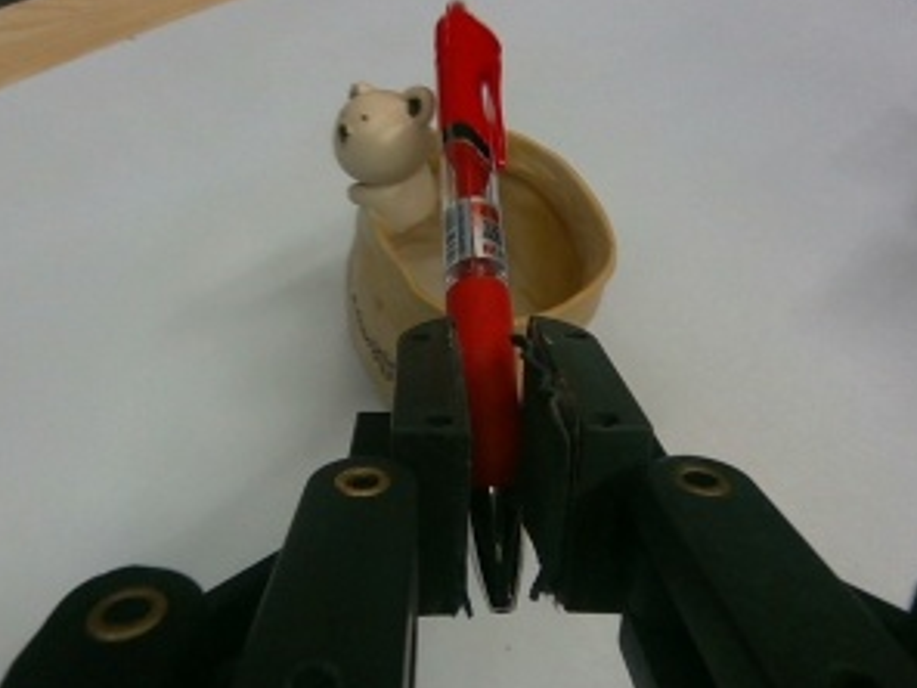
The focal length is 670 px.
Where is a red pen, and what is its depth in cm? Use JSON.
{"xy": [478, 311], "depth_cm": 11.3}
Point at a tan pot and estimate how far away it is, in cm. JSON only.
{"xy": [556, 224], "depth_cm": 21.4}
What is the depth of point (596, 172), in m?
0.315
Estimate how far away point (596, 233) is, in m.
0.195
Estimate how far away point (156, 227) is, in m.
0.277
